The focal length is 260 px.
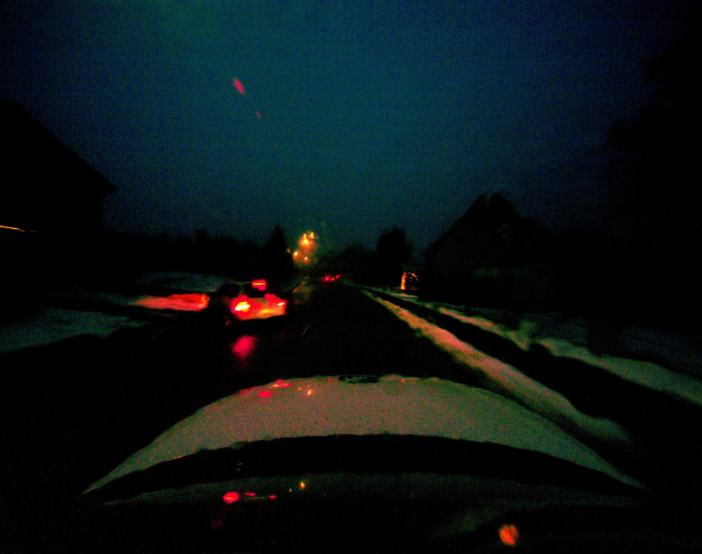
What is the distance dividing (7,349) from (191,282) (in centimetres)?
1281

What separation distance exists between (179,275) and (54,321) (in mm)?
13073

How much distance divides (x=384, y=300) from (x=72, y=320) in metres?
12.0

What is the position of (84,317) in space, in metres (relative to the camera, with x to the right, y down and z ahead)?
(-7.52, 1.16, 7.30)

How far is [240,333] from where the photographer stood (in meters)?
7.50

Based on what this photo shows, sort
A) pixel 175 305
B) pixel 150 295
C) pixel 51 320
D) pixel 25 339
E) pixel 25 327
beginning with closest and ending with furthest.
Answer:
pixel 25 339 < pixel 25 327 < pixel 51 320 < pixel 175 305 < pixel 150 295

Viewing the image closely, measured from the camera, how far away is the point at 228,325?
7905mm

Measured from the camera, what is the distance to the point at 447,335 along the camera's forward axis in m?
6.28

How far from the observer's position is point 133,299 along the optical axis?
13.4 m

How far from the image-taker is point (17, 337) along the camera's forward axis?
566 centimetres

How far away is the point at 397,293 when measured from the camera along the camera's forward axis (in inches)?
833

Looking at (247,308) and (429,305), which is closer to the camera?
(247,308)

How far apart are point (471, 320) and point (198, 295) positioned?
1299 centimetres

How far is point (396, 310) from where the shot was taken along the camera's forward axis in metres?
11.2

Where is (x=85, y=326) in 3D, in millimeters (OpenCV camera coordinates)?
(-7172, 1332, 6962)

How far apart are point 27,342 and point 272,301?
5138 millimetres

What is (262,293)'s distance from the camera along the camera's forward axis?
808 centimetres

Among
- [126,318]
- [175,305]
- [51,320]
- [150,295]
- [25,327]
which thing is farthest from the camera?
[150,295]

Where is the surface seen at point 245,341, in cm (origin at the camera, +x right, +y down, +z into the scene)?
(-322, 189, 764)

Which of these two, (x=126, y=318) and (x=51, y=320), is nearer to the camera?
(x=51, y=320)

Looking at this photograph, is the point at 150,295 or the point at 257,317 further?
the point at 150,295

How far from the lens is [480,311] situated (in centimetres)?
1068

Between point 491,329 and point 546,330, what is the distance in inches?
48.4
